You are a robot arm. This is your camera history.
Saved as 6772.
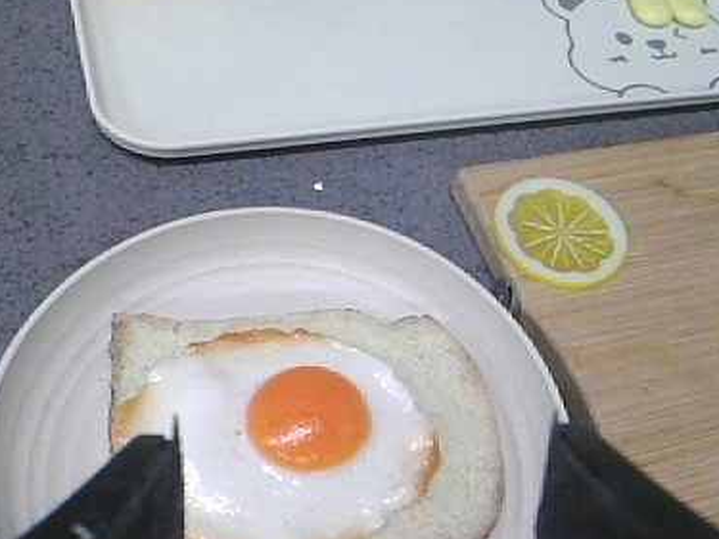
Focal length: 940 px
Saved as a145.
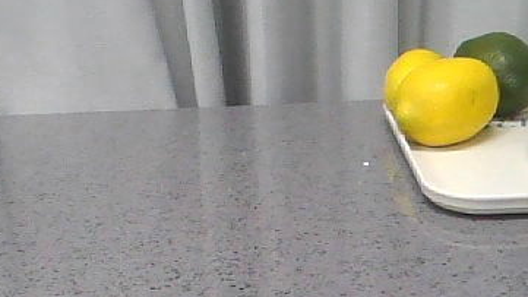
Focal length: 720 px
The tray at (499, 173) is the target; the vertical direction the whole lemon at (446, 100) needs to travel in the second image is down.
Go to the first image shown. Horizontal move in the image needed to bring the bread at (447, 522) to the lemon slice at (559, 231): right.
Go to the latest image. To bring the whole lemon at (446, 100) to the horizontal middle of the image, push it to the left.
